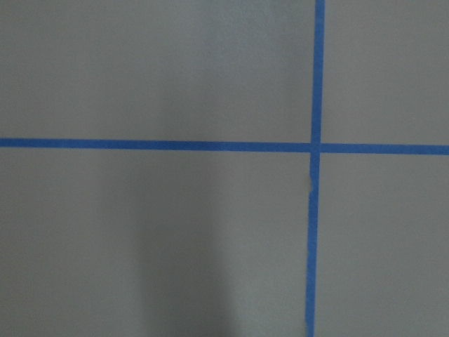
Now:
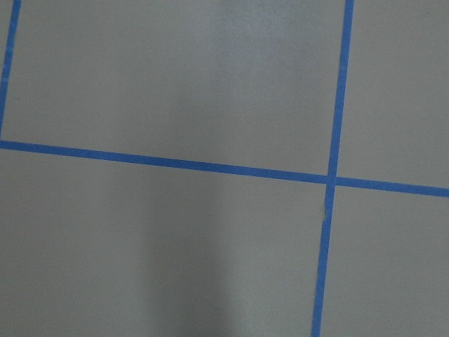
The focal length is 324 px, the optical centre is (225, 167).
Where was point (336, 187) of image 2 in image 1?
[321, 154]
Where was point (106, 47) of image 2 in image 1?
[54, 21]
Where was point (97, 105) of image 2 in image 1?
[51, 87]
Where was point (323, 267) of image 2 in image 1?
[313, 242]
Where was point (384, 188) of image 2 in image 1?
[373, 151]
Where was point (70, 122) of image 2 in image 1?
[23, 108]
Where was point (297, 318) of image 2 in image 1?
[289, 299]
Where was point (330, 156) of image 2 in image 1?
[312, 121]
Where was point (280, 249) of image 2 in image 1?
[265, 227]
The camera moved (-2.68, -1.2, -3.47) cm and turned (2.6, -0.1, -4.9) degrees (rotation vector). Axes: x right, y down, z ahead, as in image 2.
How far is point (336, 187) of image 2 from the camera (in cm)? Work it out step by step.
Match in image 1: (321, 154)
Lens distortion: small
With the camera's turn undone = (321, 154) rotated by (-2.6, 0.1, 4.9) degrees = (322, 177)
Disparity in x = 322 - 336 = -14 px
Pixels from centre = 322 - 225 = 97 px
Depth = (focal length * move right - pixels from centre * move ahead) / disparity = (324 * (-2.68) - 97 * (-3.47)) / (-14) = (-868.32 - (-336.59)) / (-14) = -531.73 / (-14) = 38.0 cm
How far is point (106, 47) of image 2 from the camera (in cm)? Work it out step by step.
Match in image 1: (54, 21)
Lens distortion: small
With the camera's turn undone = (54, 21) rotated by (-2.6, 0.1, 4.9) degrees = (70, 25)
Disparity in x = 70 - 106 = -36 px
Pixels from centre = 70 - 225 = -155 px
Depth = (focal length * move right - pixels from centre * move ahead) / disparity = (324 * (-2.68) - (-155) * (-3.47)) / (-36) = (-868.32 - 537.85) / (-36) = -1406.17 / (-36) = 39.1 cm
